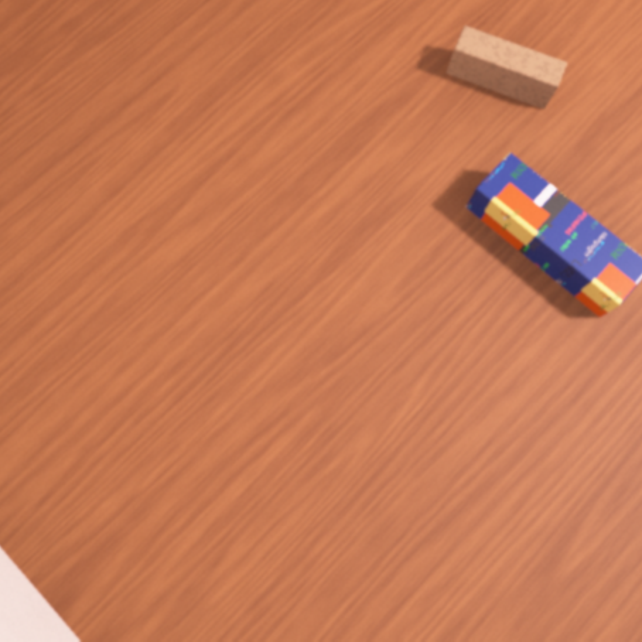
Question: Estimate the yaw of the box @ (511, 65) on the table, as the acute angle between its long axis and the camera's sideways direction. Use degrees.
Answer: 23°

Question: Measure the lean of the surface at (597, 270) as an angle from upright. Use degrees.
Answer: 90°

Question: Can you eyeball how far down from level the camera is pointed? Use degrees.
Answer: 76°

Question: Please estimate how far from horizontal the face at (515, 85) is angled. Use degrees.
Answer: 90°

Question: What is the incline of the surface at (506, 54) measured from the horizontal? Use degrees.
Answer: 0°

